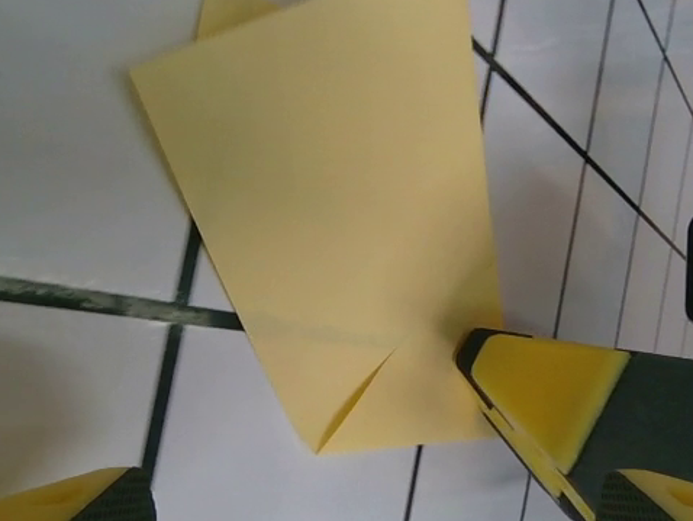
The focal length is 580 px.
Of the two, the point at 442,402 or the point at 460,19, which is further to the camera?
the point at 442,402

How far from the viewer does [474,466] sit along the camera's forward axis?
0.714 feet

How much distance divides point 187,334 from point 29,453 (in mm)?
35

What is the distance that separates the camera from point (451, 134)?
0.582ft

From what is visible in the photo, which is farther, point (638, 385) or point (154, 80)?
point (638, 385)

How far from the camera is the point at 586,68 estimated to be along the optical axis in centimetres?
26.3

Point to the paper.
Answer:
[341,225]

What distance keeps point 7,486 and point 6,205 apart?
0.046 metres

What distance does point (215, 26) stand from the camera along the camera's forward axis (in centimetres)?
11.7

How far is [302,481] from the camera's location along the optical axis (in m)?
0.147

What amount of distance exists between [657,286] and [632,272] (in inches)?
2.67

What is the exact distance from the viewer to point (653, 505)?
74 mm

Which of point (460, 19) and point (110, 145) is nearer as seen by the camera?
point (110, 145)

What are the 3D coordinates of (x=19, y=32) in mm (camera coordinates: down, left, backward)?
(-35, 51, -92)

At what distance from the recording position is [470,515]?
21.8 centimetres

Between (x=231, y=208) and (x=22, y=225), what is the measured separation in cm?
4.1

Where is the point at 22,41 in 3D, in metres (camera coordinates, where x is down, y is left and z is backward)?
(-0.034, 0.050, -0.092)

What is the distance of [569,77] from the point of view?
0.248 meters
